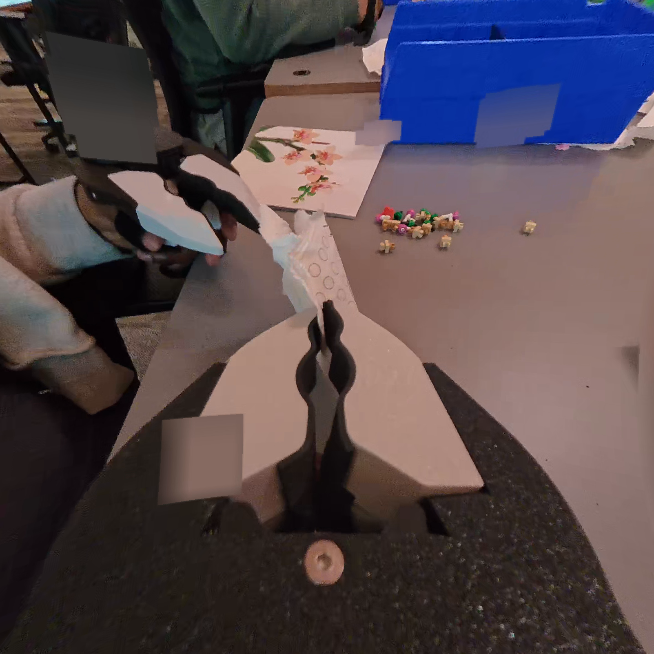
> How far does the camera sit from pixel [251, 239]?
309 millimeters.
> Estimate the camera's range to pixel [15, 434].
249 millimeters.
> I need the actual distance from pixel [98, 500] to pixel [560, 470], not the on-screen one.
197 millimeters.
